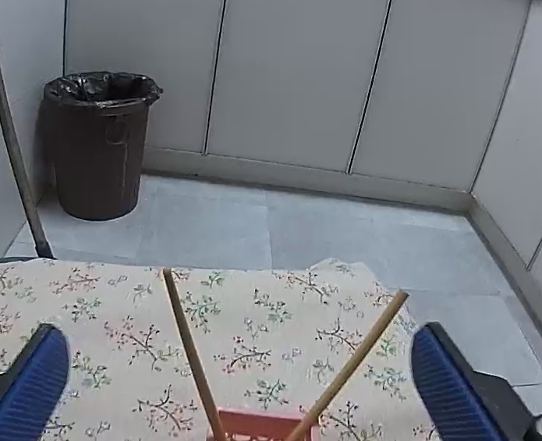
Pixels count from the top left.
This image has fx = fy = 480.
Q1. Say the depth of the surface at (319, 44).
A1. Looks like 45.2 inches.

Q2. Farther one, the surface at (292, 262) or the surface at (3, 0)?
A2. The surface at (292, 262) is the more distant one.

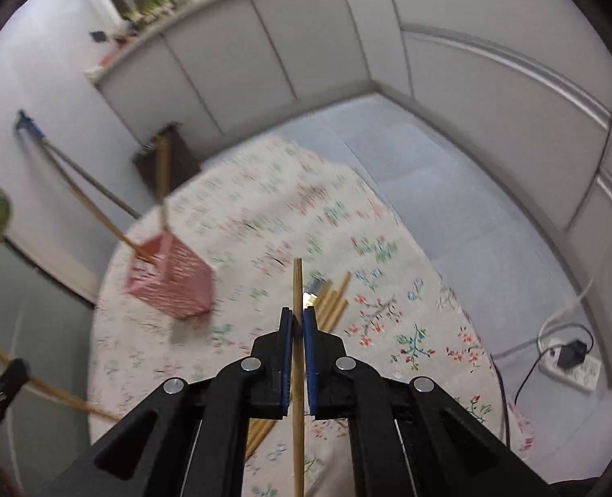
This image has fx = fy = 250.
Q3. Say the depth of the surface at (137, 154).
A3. Looks like 36.4 inches.

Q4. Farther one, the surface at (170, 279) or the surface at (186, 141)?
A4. The surface at (186, 141) is the more distant one.

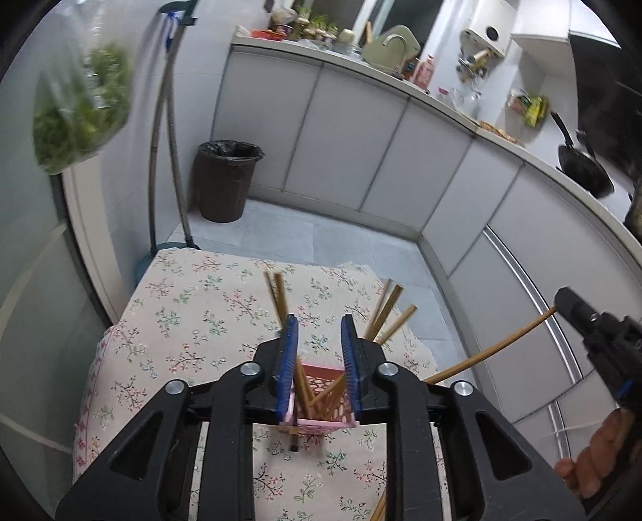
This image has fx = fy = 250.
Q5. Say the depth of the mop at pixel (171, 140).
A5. Looks like 17.6 inches.

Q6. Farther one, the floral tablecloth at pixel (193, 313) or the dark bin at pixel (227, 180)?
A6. The dark bin is the more distant one.

